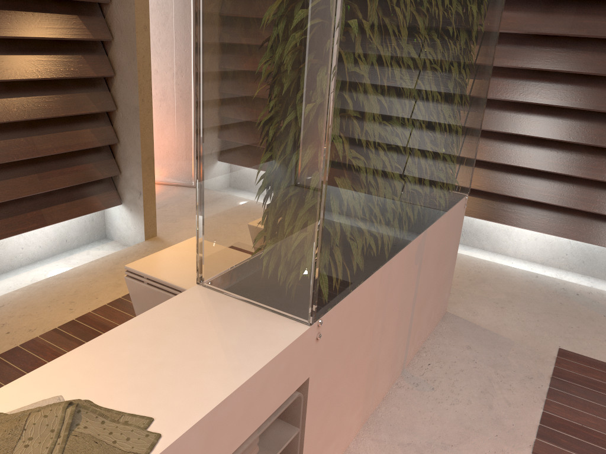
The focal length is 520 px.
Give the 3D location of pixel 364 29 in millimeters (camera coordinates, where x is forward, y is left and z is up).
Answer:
(1107, -130, 416)

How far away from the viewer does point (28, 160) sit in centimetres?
270

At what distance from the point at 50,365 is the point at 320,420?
72 centimetres

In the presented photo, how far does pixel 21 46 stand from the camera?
2.53 m

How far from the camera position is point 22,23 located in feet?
8.06

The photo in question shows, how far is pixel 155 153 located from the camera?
4241 millimetres

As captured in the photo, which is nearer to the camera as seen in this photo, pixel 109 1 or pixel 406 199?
pixel 406 199

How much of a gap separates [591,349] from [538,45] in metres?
1.72

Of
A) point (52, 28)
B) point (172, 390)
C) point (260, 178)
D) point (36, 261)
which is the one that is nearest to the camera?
point (172, 390)

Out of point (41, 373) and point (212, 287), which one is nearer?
point (41, 373)

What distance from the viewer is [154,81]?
4.05m

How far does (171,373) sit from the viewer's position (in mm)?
1035

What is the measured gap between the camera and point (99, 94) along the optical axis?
293cm

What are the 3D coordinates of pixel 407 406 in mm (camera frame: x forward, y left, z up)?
(1916, -381, -656)

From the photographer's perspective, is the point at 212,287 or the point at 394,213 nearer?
the point at 212,287

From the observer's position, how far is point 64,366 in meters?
1.03

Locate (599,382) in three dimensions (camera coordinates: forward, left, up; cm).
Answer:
(212, -120, -63)

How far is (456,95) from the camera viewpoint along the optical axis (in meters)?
1.83

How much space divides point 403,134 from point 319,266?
1.66 ft

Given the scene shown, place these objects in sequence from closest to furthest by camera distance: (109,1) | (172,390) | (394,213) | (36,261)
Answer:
1. (172,390)
2. (394,213)
3. (109,1)
4. (36,261)

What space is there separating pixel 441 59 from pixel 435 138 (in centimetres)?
26

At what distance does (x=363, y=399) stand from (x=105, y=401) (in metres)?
1.00

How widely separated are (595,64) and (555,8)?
384mm
